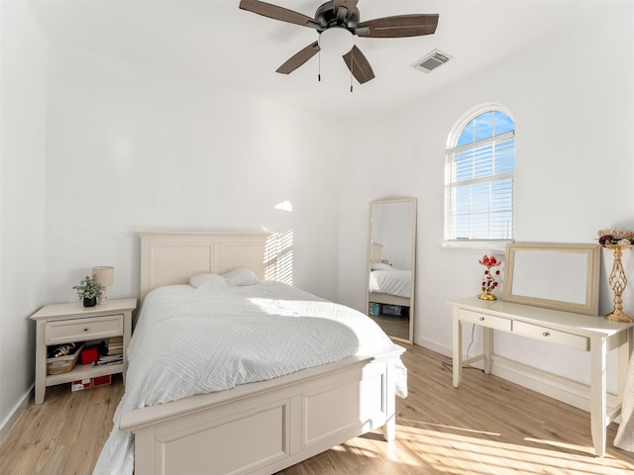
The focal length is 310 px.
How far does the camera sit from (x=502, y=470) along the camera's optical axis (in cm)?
171

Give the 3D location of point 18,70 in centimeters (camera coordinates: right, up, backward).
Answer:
(-208, 116, -219)

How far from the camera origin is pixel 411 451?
1860 mm

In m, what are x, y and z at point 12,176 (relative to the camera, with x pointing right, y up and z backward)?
(-2.04, 0.41, -2.10)

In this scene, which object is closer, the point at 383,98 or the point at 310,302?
the point at 310,302

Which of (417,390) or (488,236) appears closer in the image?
(417,390)

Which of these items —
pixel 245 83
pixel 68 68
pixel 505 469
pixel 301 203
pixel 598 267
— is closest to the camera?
pixel 505 469

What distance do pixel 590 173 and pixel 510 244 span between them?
766 millimetres

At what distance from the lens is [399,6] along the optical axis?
7.31ft

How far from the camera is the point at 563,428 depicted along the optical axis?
210cm

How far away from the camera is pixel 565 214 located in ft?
8.10

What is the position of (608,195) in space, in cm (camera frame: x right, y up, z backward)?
(209, 30, -224)

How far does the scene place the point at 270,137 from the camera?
157 inches

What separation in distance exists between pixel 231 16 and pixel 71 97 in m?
1.70

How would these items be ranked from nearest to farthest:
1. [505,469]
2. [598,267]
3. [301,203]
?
[505,469], [598,267], [301,203]

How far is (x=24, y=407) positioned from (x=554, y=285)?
4047mm

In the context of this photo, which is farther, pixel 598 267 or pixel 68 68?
pixel 68 68

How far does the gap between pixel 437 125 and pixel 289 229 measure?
7.02 feet

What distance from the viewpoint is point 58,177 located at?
2.79 m

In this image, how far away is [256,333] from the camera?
1658 mm

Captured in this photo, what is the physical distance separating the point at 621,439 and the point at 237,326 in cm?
240

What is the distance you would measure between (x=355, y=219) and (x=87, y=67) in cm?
335

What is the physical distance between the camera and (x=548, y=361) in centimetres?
254
